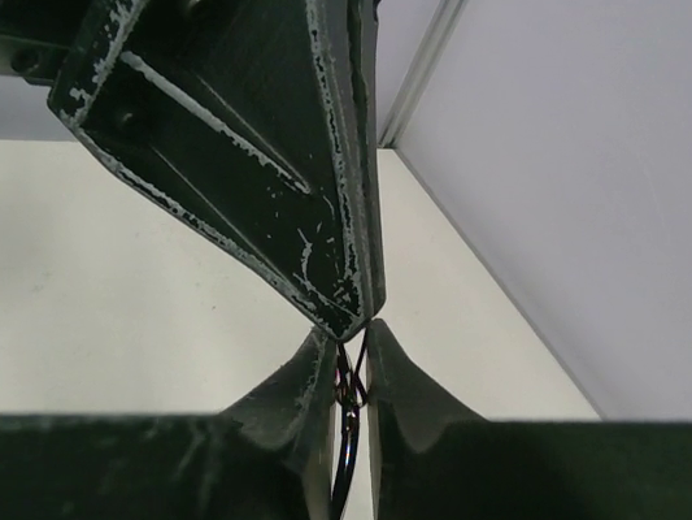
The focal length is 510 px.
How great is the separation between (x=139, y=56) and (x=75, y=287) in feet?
1.534

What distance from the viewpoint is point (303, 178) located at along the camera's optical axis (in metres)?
0.111

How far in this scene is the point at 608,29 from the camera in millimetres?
618

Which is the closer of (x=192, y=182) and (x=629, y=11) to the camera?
(x=192, y=182)

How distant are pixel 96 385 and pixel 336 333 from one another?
0.400 m

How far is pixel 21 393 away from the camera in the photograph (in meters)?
0.419

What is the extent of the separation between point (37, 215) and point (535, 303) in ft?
2.154

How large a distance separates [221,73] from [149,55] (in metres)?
0.015

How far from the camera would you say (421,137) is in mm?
914

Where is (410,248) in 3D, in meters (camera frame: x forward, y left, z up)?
(0.750, -0.097, 0.016)

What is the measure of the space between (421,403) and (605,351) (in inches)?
26.47

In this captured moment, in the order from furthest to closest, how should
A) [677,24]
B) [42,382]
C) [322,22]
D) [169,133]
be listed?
1. [677,24]
2. [42,382]
3. [169,133]
4. [322,22]

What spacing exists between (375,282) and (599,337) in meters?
0.640

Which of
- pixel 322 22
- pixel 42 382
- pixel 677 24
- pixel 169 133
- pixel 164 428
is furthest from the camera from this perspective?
pixel 677 24

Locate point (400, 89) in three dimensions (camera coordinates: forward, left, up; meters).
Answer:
(0.906, -0.098, 0.305)

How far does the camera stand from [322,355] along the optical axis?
110 mm

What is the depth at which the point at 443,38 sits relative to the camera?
2.750ft

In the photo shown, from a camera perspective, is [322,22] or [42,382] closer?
[322,22]

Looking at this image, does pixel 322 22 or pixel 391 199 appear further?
pixel 391 199

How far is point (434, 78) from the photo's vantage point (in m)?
0.873

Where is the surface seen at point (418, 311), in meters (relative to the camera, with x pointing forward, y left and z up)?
(0.660, -0.096, -0.067)

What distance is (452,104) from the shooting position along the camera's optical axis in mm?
844

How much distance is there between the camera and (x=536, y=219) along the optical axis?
0.730 metres
